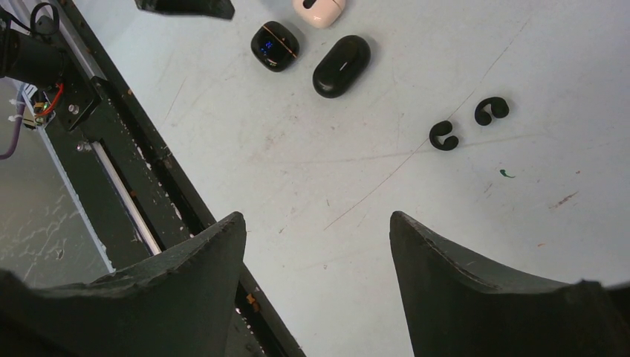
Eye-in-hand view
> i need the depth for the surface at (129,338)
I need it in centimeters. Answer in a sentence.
Relative to the camera, the surface at (129,338) sits at a depth of 6.0 cm.
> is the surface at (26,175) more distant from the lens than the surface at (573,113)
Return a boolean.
true
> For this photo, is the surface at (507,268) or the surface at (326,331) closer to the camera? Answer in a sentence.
Between the surface at (507,268) and the surface at (326,331), the lens is nearest to the surface at (507,268).
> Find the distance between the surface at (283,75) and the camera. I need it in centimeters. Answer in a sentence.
The surface at (283,75) has a depth from the camera of 35.2 cm.
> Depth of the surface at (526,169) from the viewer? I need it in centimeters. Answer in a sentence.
Seen from the camera, the surface at (526,169) lies at a depth of 26.6 cm.
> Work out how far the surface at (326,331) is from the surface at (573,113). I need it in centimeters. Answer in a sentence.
The estimated distance from the surface at (573,113) to the surface at (326,331) is 28.9 cm.
